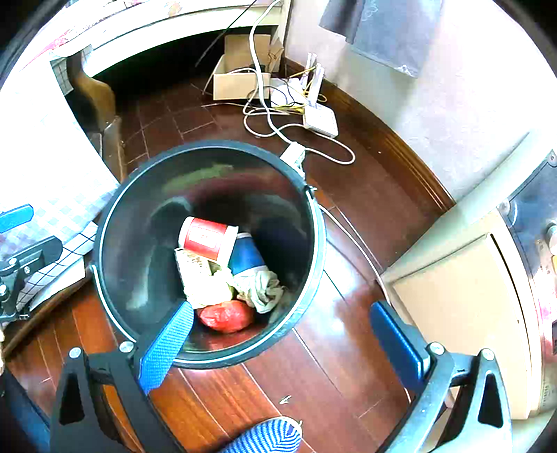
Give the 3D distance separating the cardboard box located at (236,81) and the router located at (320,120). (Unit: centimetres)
It's about 31.3 cm.
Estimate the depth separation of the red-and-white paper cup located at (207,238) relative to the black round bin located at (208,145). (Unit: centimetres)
My estimate is 6.9 cm.
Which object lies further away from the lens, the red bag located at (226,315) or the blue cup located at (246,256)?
The blue cup lies farther out.
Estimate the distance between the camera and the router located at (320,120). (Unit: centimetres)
The depth is 57.2 cm.
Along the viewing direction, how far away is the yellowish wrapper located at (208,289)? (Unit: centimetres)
The camera is 29.8 cm from the yellowish wrapper located at (208,289).
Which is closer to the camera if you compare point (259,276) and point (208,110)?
Point (259,276) is closest.
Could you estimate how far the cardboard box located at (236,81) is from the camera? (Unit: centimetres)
Around 55.3 cm.
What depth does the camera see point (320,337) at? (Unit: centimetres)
It's about 38.1 cm away.
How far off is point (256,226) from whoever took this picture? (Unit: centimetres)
Around 33.8 cm.
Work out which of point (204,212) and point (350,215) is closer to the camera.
That's point (204,212).
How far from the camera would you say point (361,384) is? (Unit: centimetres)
It's roughly 34.6 cm from the lens.
